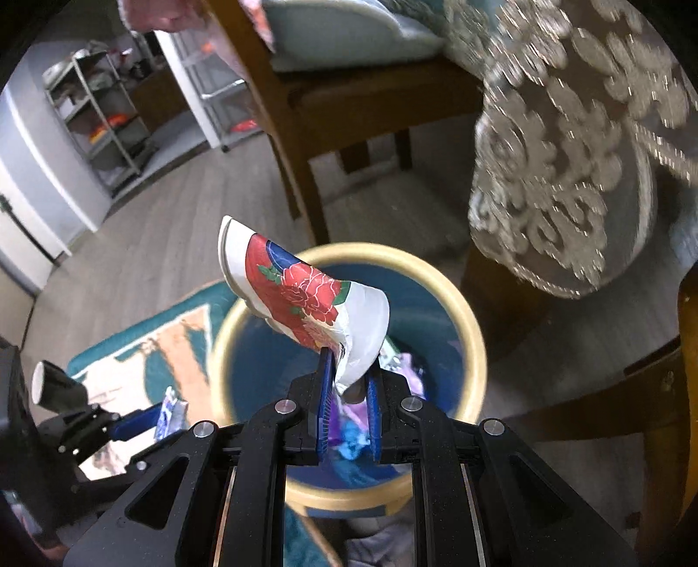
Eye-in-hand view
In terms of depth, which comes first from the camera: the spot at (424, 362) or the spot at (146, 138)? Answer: spot at (424, 362)
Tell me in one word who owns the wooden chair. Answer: Unknown
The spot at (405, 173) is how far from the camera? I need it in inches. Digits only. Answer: 30.3
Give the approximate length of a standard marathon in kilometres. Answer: About 42.2 kilometres
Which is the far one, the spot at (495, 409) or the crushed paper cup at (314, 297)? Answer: spot at (495, 409)
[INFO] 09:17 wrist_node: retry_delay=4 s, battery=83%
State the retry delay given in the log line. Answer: 4 seconds
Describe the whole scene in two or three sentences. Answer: A black gripper holds a crumpled white, red and blue item with a printed red flower above a round blue bin with a pale yellow rim. Wooden chairs and a sheer cloth with metallic floral embroidery are nearby, and a teal patterned rug lies on the grey wood-look floor. A shelving rack stands in the background at the upper left.
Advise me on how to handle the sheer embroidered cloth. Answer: Move it gently and keep the gripper from snagging its delicate embroidery.
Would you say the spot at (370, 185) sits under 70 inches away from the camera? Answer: yes
